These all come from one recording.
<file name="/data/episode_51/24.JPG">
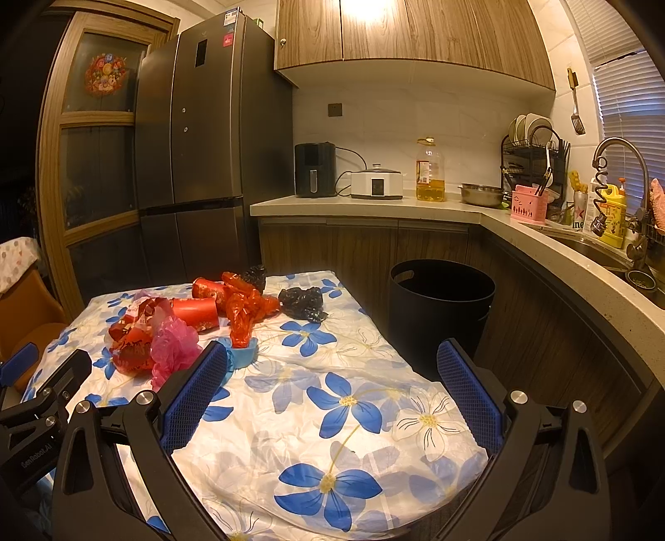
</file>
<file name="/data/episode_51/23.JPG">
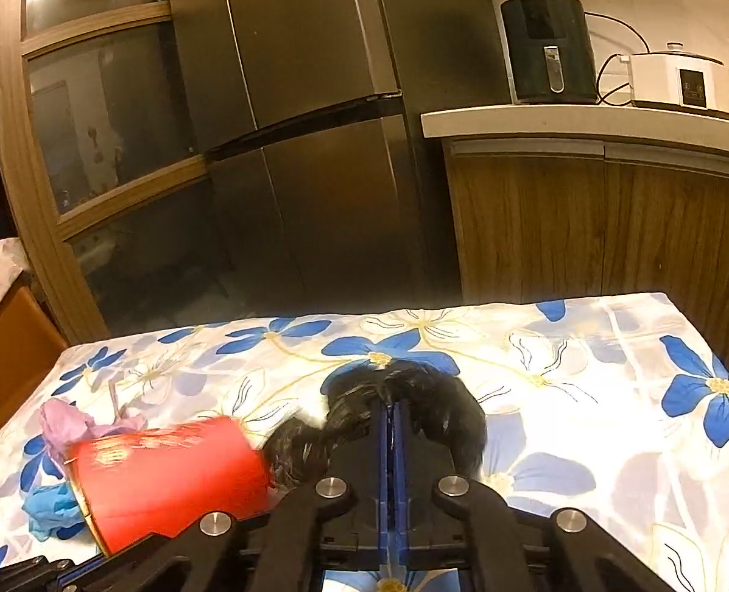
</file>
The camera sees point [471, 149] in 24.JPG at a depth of one hundred twenty-four centimetres.
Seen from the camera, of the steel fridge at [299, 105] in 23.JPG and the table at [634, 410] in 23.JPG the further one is the steel fridge.
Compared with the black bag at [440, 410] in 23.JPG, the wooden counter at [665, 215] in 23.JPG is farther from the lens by thirty-four centimetres.
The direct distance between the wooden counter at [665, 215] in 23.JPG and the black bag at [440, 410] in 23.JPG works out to sixty-one centimetres.
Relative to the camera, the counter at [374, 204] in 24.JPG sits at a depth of ninety-seven centimetres.
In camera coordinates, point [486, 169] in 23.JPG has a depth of sixty-six centimetres.
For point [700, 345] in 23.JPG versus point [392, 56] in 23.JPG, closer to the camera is point [700, 345] in 23.JPG.
